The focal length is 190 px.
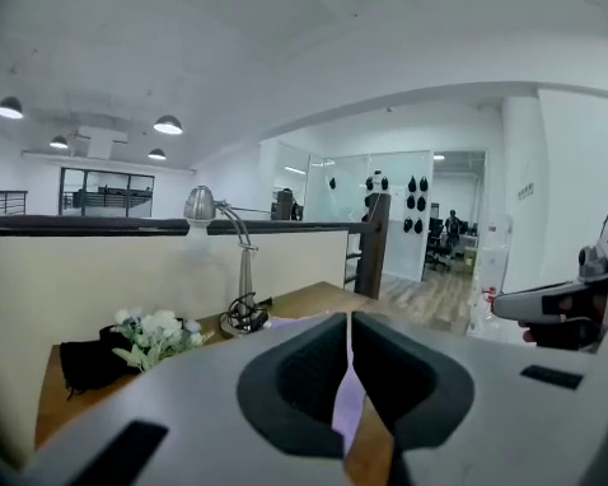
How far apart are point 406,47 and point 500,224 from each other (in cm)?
210.7

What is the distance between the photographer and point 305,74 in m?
1.877

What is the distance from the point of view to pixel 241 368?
0.213 feet

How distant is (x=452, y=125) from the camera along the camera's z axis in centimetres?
217.7

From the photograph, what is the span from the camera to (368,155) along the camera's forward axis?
342.9 centimetres

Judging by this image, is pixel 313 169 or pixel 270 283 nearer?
pixel 270 283

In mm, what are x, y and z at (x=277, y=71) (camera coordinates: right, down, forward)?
(-509, -2480, 2238)

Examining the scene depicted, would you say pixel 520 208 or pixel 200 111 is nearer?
pixel 520 208

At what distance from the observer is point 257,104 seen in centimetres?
257.5

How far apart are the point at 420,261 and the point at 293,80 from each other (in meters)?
3.404

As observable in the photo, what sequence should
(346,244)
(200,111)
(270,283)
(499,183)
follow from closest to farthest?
(270,283), (346,244), (499,183), (200,111)

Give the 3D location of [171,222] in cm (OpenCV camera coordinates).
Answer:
(-38.1, -5.1, 51.5)

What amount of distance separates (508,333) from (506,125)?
105.33 inches

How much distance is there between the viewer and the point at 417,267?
2948mm

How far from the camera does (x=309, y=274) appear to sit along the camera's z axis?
88.0 cm

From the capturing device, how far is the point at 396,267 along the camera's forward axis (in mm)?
3200

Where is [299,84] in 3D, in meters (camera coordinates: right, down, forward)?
(-0.143, -1.960, 1.964)

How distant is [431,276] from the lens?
319.6cm

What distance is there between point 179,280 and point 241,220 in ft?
0.861

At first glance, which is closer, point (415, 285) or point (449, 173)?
point (415, 285)

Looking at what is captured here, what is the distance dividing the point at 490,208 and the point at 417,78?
2.224 metres

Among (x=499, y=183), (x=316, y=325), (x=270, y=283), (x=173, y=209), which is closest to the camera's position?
(x=316, y=325)

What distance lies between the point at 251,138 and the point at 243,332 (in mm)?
3172
